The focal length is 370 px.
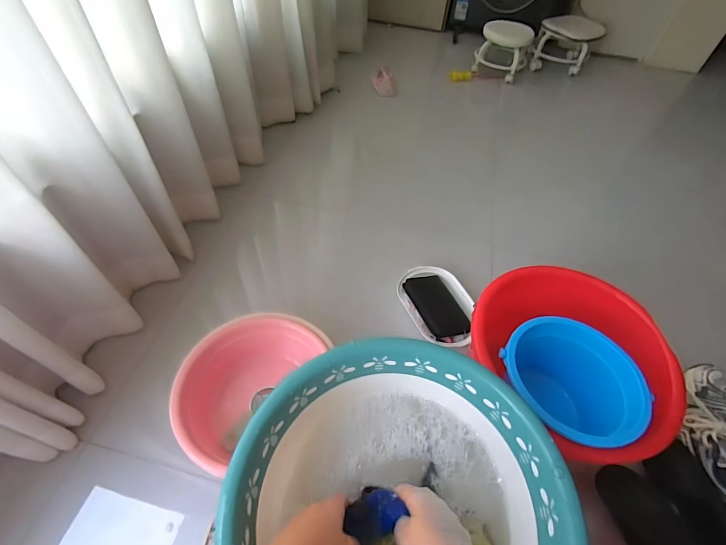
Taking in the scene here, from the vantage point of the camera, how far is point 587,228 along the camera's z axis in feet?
4.619

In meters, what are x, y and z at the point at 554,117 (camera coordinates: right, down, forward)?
(1.015, -0.825, 1.983)

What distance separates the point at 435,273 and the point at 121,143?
0.775 metres

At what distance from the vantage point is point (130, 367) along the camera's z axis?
0.851 metres

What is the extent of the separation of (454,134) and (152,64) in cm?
159.8

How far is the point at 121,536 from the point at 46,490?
0.175 meters

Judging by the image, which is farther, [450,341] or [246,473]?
[450,341]

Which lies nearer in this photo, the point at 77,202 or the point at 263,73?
the point at 77,202

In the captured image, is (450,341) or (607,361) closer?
(607,361)

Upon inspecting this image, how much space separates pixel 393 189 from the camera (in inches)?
90.71

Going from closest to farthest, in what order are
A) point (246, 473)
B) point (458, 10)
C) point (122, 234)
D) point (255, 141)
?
1. point (246, 473)
2. point (122, 234)
3. point (255, 141)
4. point (458, 10)

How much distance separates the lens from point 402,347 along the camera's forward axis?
51.1cm

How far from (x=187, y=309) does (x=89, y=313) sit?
0.238 meters

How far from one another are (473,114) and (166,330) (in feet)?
5.842

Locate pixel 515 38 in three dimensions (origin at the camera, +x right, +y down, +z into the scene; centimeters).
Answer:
(69.8, -107.5, 171.4)

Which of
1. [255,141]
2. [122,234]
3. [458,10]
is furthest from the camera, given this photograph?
[458,10]

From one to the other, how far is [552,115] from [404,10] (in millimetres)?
1030

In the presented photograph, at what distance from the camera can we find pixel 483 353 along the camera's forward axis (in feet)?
1.944

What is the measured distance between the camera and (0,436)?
2.118 feet

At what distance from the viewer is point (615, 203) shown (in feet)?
6.038

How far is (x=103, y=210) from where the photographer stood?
0.812m

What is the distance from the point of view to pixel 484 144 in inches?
78.78

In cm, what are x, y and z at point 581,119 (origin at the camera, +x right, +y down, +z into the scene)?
(114.4, -79.9, 195.1)
